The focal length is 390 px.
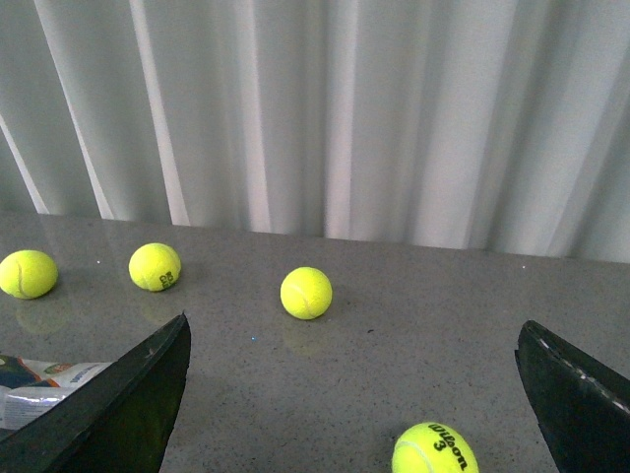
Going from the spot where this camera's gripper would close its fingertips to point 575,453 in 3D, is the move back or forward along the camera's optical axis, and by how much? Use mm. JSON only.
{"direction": "back", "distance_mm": 20}

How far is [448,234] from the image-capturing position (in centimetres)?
68.9

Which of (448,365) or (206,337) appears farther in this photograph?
(206,337)

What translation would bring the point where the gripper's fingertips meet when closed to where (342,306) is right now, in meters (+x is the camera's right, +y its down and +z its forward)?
(0.029, 0.069, 0.449)

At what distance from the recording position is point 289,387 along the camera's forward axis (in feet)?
1.403

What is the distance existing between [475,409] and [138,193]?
0.668 metres

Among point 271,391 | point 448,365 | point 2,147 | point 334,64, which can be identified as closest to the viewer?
point 271,391

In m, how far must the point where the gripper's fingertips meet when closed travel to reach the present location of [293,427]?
0.329

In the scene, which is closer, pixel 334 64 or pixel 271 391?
pixel 271 391

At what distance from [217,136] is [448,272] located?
1.470 feet

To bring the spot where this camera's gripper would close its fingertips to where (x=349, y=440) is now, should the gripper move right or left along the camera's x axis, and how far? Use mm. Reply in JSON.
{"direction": "right", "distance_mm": 25}

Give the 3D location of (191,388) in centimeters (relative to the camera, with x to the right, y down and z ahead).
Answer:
(-13.5, 16.0, 42.5)

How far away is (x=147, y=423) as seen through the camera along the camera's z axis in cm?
7.9

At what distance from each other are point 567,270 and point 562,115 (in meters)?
0.249

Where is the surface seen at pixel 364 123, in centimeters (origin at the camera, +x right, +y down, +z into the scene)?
(7.6, -18.1, 60.2)

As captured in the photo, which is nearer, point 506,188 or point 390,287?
point 390,287

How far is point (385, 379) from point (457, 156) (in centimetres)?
36.6

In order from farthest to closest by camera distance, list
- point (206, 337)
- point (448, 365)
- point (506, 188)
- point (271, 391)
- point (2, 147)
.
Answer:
point (2, 147)
point (506, 188)
point (206, 337)
point (448, 365)
point (271, 391)

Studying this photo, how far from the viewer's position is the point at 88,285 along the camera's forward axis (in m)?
0.586

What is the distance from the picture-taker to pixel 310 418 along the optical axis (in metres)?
0.395

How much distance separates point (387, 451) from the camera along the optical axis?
0.365m

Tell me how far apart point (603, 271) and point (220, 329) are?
2.021 feet

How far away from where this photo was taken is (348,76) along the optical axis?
22.21 inches

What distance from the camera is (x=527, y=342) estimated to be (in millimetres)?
96

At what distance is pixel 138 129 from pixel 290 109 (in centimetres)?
27.5

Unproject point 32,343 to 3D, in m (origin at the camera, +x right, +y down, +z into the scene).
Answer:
(-0.352, 0.127, 0.484)

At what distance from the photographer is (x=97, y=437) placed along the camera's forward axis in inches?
2.54
